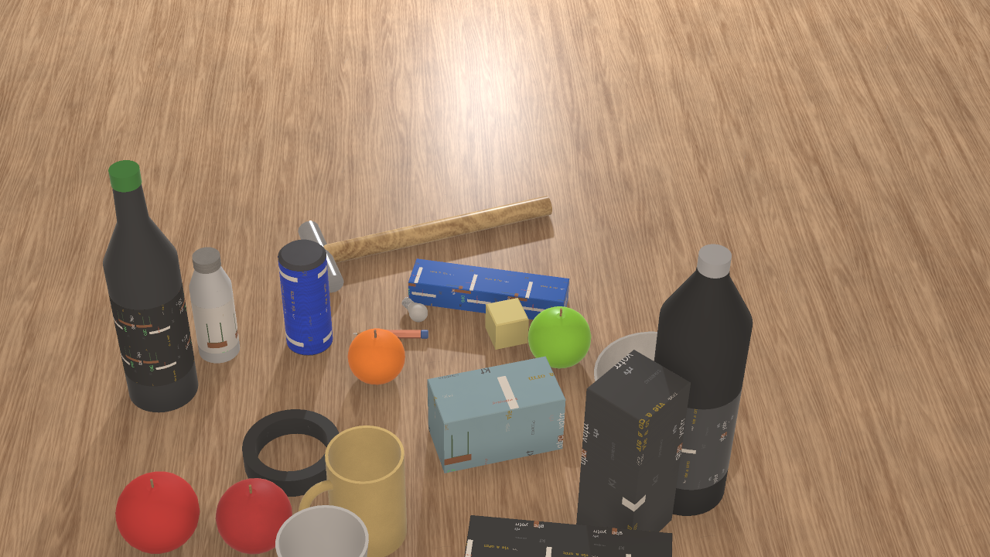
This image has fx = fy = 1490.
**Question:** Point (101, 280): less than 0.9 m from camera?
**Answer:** No.

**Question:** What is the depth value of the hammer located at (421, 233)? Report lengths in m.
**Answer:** 1.84 m.

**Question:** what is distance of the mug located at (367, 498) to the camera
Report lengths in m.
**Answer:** Maybe 1.42 m.

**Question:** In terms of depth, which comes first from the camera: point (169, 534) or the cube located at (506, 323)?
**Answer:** Pretty sure it's point (169, 534).

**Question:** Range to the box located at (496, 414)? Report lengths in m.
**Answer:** 1.53 m.

